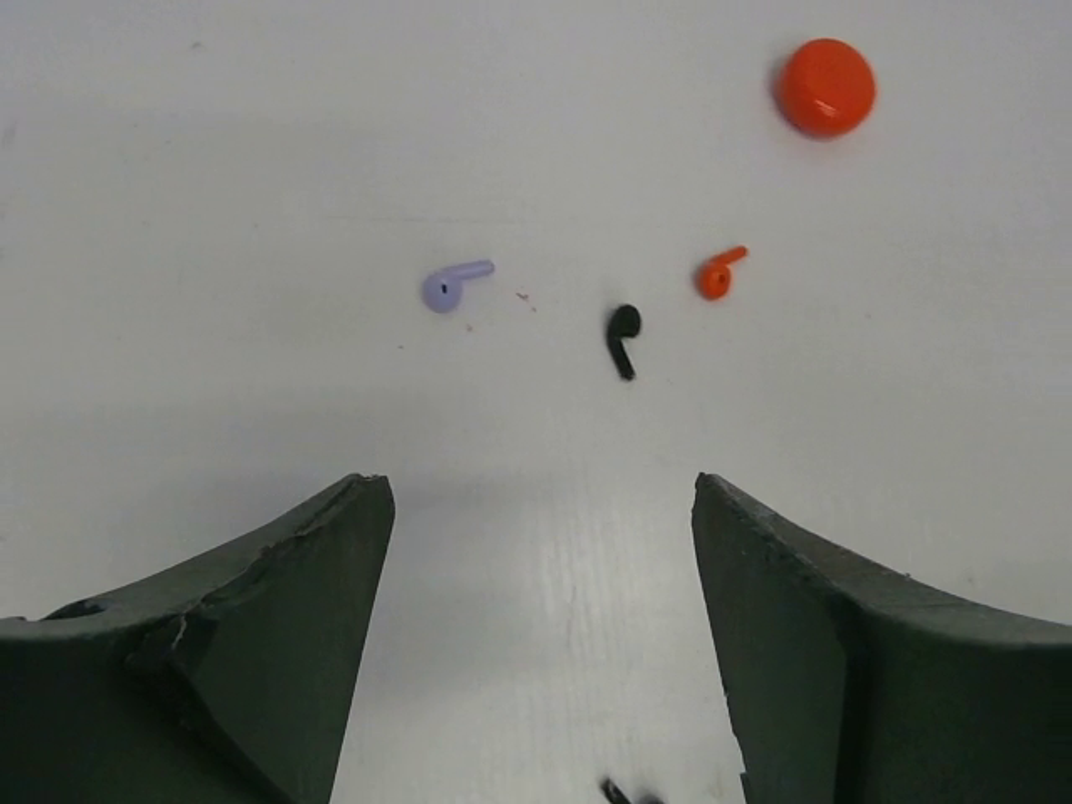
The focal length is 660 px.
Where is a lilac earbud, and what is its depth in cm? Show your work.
Position in the image: (441, 292)
Opposite edges: (427, 305), (474, 262)
Size in pixels = sqrt((474 - 427)**2 + (305 - 262)**2) = 64 px
Actual size ~ 2.8 cm
Depth = focal length * actual size / size in pixels = 660 * 2.8 / 64 = 28.9 cm
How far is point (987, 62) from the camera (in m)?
0.367
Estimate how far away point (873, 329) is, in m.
0.319
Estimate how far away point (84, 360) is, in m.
0.245
